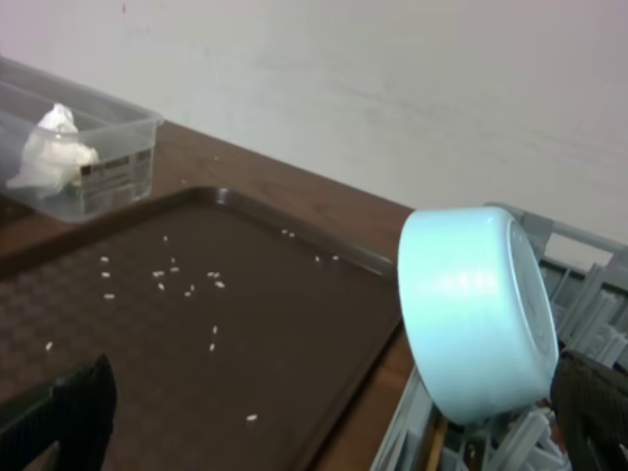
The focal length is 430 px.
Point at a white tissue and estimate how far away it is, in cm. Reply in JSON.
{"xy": [54, 158], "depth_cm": 38.2}
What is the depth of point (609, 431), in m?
0.07
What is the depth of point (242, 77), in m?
0.67
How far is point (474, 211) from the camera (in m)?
0.22
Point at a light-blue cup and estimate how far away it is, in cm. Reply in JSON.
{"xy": [475, 302], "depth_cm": 18.5}
